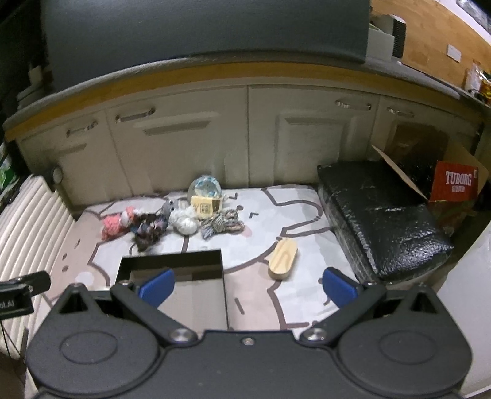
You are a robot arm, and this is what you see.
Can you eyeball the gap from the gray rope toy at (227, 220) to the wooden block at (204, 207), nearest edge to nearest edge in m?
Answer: approx. 0.019 m
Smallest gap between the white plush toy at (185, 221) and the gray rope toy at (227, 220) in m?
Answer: approx. 0.015 m
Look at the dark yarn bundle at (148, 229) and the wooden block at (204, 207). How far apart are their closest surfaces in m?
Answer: approx. 0.048 m
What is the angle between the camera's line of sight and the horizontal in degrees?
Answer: approx. 39°
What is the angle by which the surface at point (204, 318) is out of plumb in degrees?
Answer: approx. 89°
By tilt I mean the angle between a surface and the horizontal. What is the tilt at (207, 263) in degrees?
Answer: approx. 86°
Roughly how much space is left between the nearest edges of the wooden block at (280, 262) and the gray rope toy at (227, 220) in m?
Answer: approx. 0.096 m
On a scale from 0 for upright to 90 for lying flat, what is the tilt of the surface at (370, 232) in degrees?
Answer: approx. 82°
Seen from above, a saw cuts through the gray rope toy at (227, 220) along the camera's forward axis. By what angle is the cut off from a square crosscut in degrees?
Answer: approx. 18°
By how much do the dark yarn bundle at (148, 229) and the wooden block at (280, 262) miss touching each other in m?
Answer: approx. 0.243 m
